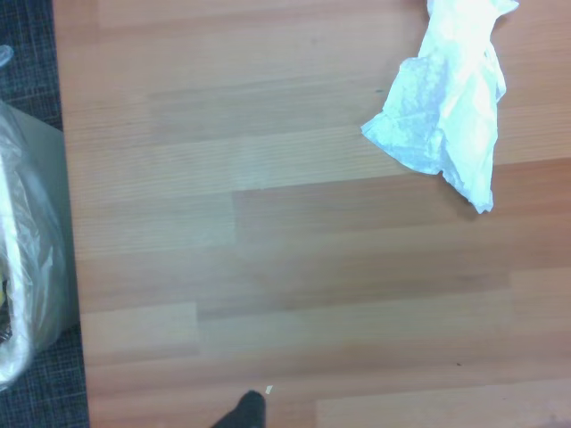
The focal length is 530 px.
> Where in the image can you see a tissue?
(450, 107)
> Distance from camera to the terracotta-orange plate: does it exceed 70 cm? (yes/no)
I don't see any terracotta-orange plate in this image.
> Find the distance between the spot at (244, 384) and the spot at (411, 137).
24.0 cm
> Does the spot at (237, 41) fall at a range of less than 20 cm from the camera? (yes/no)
no
